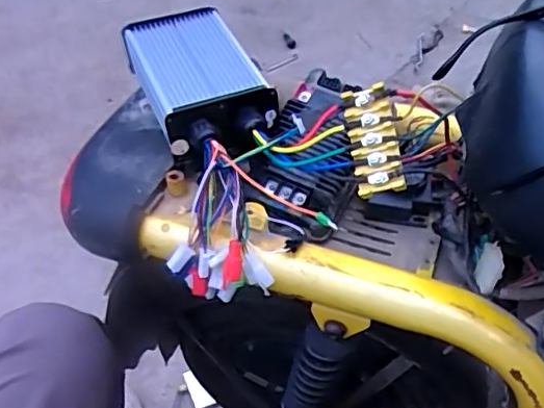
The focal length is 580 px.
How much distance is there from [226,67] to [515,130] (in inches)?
15.35

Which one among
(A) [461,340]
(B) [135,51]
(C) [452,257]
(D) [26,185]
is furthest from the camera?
(D) [26,185]

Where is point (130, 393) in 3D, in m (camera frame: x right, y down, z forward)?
(-0.240, 0.327, 1.008)

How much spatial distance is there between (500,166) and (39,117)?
1348 millimetres

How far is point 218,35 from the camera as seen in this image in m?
0.624

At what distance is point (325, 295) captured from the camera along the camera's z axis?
45.0cm

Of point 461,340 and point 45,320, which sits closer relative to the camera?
point 461,340

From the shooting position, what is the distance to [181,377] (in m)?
1.009

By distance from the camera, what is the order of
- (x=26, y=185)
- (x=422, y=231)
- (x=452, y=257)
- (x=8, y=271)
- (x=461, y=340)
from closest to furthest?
1. (x=461, y=340)
2. (x=452, y=257)
3. (x=422, y=231)
4. (x=8, y=271)
5. (x=26, y=185)

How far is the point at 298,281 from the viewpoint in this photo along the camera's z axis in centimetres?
45.0

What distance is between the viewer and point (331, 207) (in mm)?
514

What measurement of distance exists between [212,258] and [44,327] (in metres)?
0.176

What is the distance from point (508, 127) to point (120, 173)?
31.3 centimetres

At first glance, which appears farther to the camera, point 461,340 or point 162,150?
point 162,150

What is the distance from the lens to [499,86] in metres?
0.376

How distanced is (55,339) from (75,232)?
9.6 centimetres

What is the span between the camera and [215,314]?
689mm

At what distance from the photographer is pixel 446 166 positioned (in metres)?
0.544

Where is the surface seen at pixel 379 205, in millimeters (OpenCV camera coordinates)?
(101, 2, 539)

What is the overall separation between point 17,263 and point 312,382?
825mm

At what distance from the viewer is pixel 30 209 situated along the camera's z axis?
4.205 ft

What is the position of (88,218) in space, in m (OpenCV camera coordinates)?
(-0.143, 0.013, 0.482)

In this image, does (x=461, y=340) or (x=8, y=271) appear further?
(x=8, y=271)
